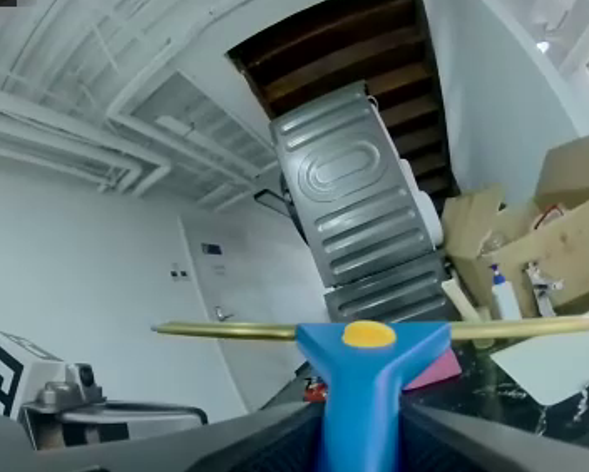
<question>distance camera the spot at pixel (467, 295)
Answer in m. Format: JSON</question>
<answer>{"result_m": 0.800}</answer>
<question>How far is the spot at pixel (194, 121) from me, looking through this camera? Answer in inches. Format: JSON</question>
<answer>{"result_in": 81.9}</answer>
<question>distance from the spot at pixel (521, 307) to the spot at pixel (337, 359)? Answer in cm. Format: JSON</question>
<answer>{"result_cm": 73.2}</answer>
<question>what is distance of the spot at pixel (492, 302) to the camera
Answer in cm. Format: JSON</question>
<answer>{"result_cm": 51.2}</answer>
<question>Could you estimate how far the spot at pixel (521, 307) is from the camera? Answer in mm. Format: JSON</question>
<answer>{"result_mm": 498}</answer>
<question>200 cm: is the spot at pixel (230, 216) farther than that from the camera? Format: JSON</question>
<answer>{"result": true}</answer>
